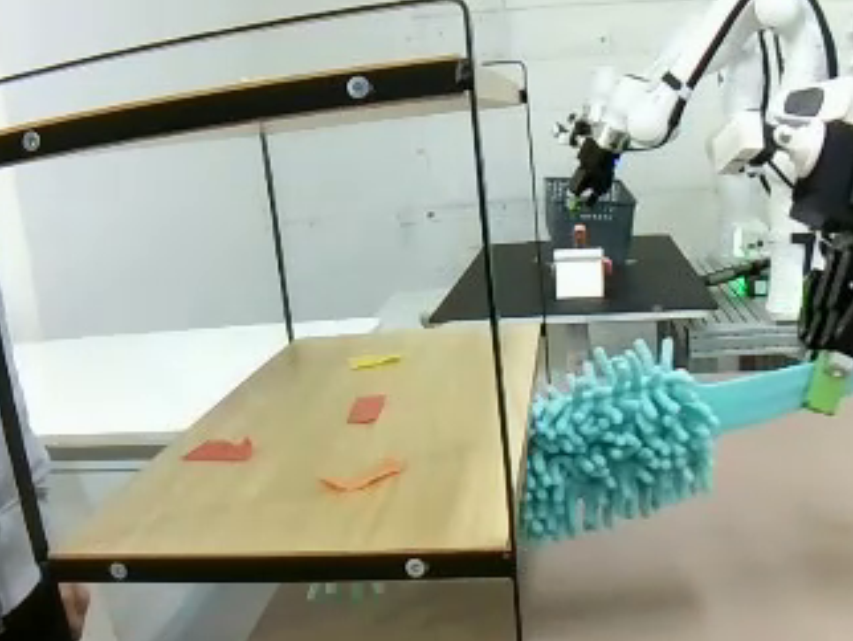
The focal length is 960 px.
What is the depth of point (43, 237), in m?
2.021
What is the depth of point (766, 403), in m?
0.568
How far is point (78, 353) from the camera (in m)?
1.623
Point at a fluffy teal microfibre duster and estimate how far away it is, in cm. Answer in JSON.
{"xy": [626, 433], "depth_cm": 55.6}
